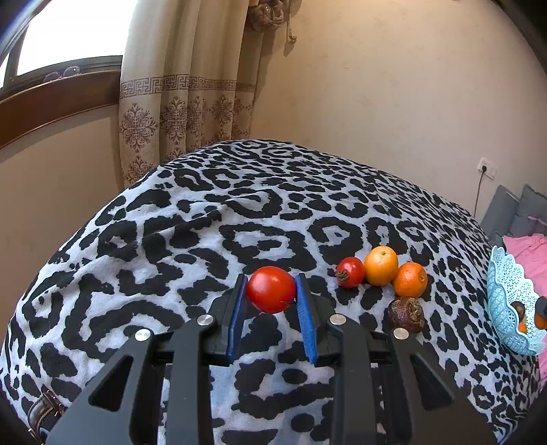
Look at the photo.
**Between the claim that the orange at (380,263) is further left than the tomato at (270,288) and the claim that the tomato at (270,288) is further left than the orange at (380,263), which is correct, the second claim or the first claim?
A) the second claim
B) the first claim**
A

**Which side of the orange at (380,263) would I tap, left or right as seen in the image, to move it farther from the tomato at (270,288)?
A) left
B) right**
A

**At a constant speed, which of the orange at (380,263) or the tomato at (270,288) would the camera reach sooner if heading straight for it?
A) the orange
B) the tomato**
B

